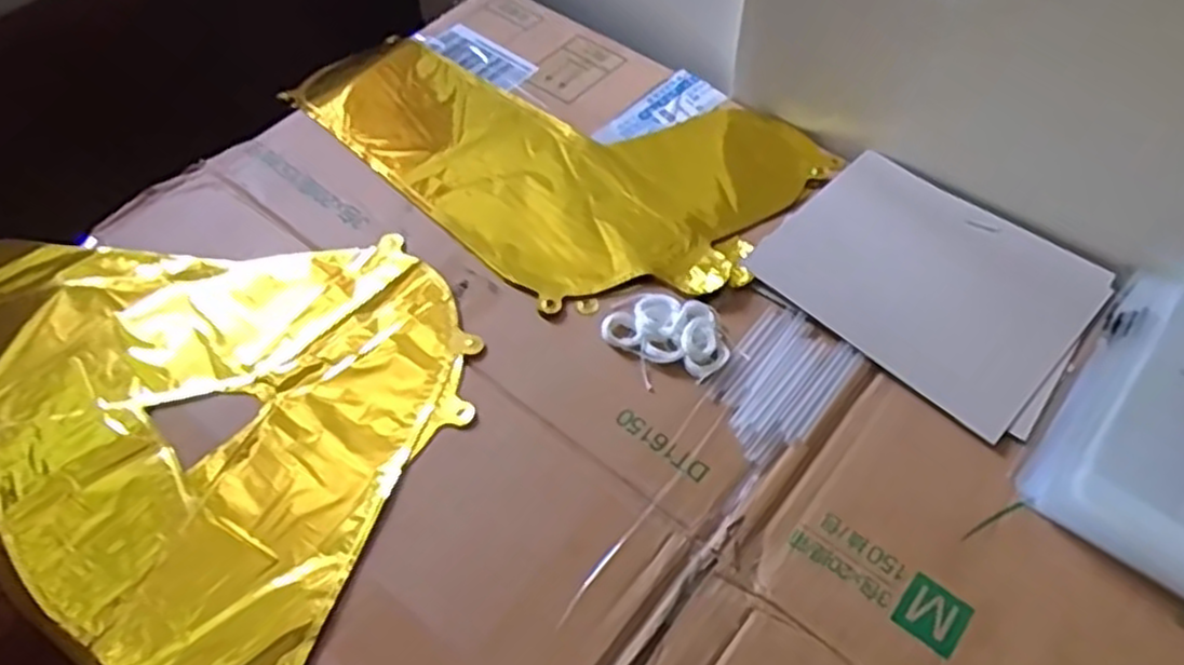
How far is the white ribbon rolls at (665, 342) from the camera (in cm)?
53.5
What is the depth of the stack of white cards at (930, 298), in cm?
56.1
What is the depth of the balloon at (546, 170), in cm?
64.7
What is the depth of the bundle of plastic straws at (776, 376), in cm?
51.8
